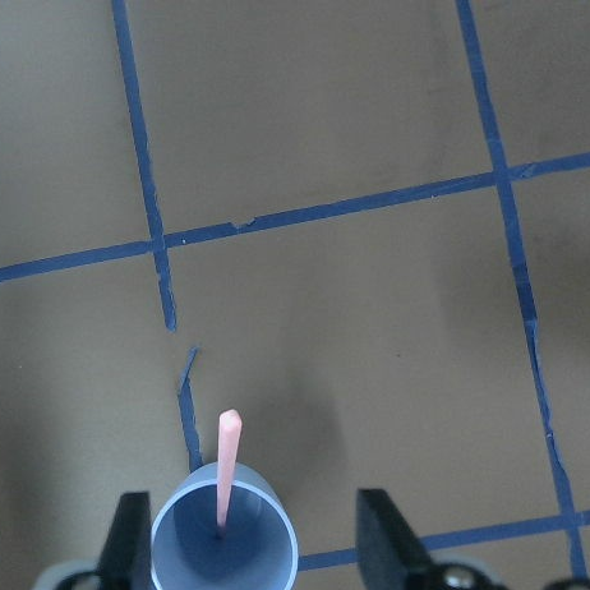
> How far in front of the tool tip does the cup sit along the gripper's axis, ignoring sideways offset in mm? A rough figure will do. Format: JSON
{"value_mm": 195}
